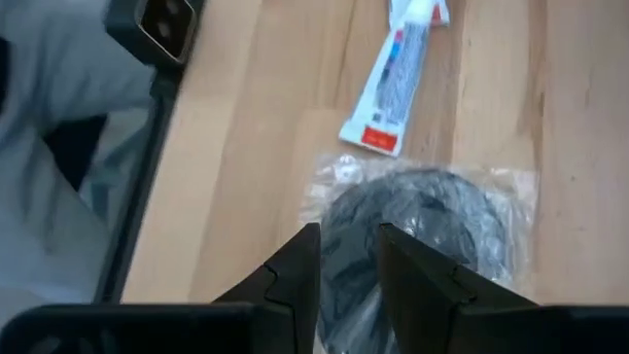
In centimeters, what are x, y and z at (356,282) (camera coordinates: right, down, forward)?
(2.2, 5.5, 17.4)

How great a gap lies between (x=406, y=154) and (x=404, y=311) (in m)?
0.126

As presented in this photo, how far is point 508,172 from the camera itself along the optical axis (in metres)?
0.183

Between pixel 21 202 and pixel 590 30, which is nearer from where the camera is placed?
pixel 590 30

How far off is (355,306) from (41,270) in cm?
57.4

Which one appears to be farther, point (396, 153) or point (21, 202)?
point (21, 202)

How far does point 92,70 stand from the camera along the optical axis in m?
0.574

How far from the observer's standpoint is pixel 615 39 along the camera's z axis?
19.0cm

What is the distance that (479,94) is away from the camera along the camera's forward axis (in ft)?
0.642

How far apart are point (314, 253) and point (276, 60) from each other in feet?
0.569

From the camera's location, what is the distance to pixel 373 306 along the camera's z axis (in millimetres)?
170

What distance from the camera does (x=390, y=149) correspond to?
0.623 ft

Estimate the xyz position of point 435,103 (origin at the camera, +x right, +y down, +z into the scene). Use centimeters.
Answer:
(7.2, -4.4, 19.9)

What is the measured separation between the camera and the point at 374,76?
0.198 meters

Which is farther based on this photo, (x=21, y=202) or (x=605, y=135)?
(x=21, y=202)

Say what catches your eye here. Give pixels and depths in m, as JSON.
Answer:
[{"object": "white tube", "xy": [394, 78], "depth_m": 0.192}]

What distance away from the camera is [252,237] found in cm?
19.9

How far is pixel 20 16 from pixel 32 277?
0.420 meters
